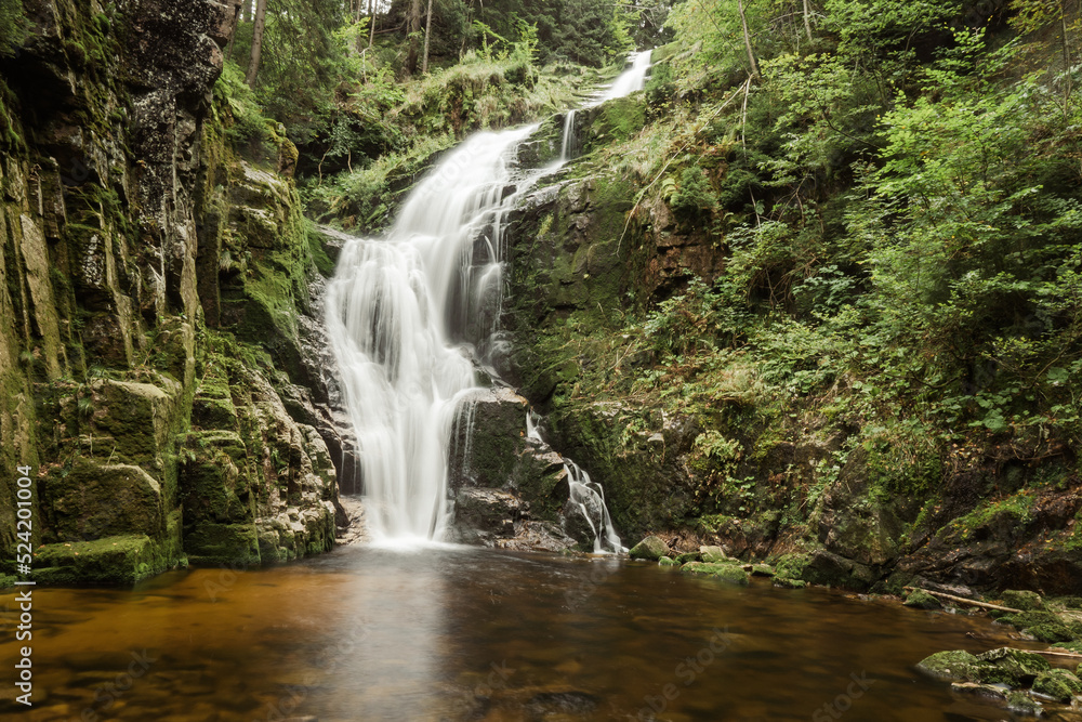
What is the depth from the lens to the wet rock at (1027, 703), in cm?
346.0
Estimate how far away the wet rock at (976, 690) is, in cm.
369.5
